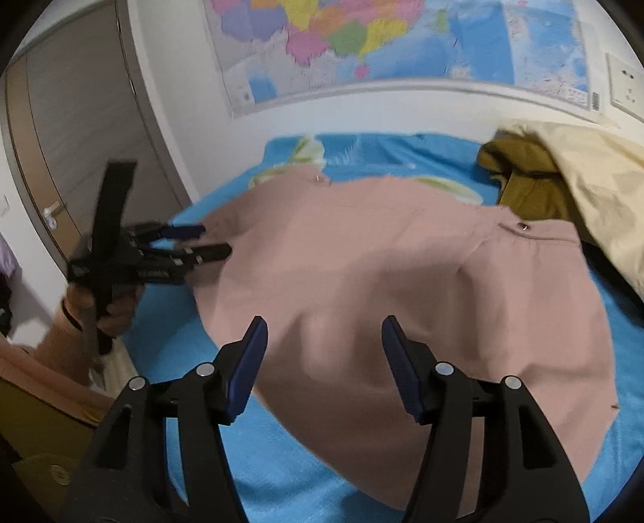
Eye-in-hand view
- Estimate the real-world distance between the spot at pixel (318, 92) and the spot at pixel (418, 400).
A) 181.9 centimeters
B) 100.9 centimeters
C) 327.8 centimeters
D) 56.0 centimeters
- D
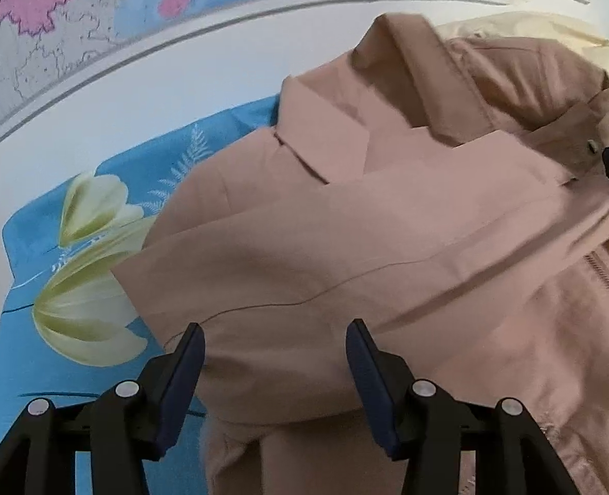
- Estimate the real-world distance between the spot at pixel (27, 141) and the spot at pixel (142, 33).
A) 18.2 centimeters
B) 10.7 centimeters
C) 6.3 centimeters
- A
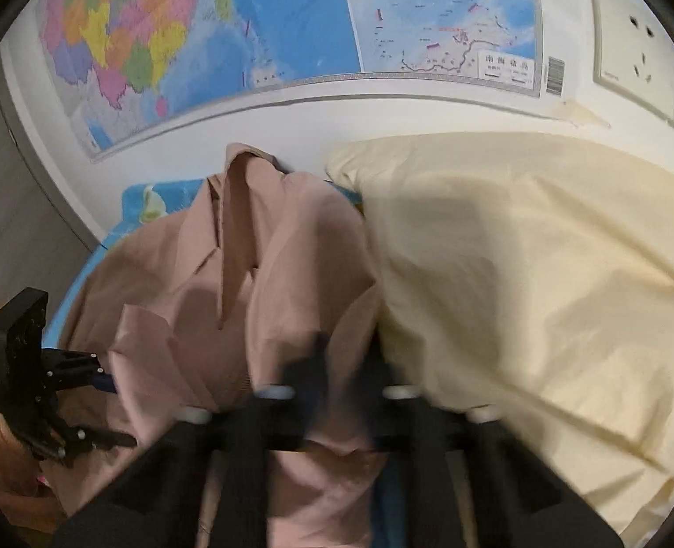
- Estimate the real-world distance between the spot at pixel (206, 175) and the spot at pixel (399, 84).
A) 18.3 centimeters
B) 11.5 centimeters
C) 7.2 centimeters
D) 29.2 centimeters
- D
